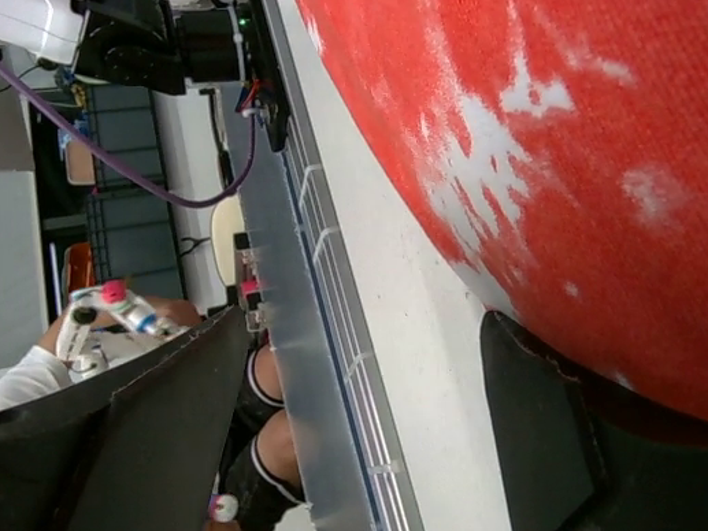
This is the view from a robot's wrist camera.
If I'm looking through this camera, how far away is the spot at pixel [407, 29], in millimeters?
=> About 110 mm.
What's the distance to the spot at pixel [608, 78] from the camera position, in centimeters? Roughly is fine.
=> About 7 cm.
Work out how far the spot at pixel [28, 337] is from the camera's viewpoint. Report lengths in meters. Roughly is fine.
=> About 2.50 m.
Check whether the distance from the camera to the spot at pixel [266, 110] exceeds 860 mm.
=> No.
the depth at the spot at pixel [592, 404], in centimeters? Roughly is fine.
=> About 8 cm.
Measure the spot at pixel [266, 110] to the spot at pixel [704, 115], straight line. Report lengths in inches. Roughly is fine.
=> About 17 in.
